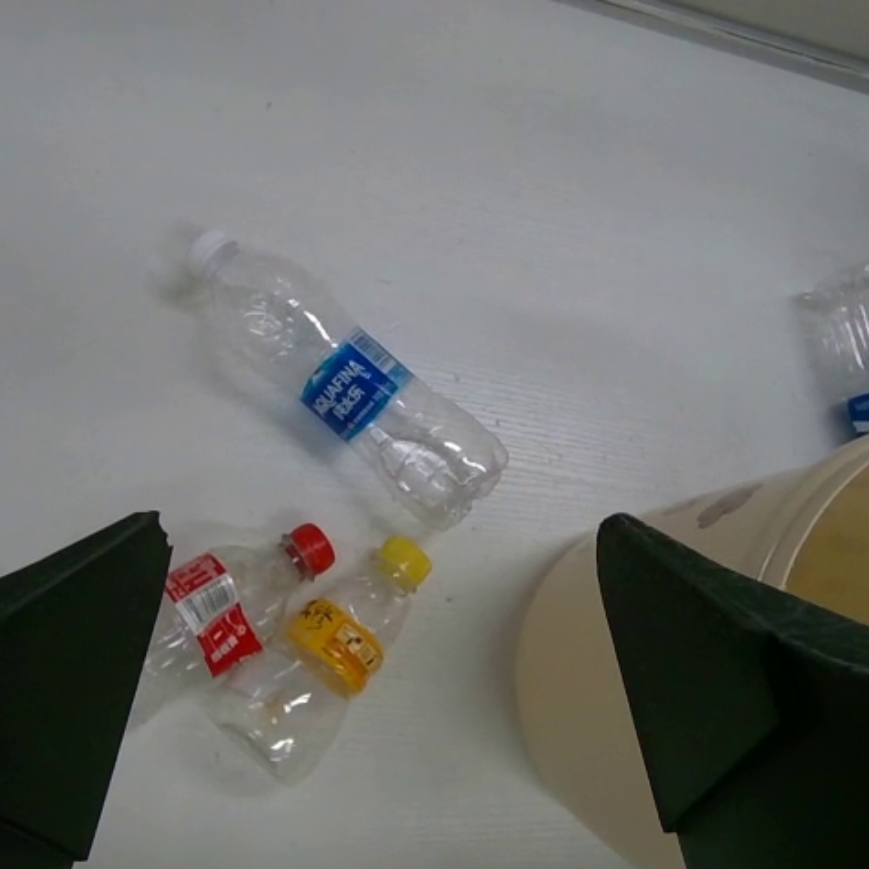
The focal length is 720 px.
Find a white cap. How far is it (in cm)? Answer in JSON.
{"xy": [205, 251], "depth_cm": 41.9}
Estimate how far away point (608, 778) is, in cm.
34.2
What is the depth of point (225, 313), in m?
0.44
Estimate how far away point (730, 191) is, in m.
0.58
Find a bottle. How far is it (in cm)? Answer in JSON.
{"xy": [282, 705], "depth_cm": 38.5}
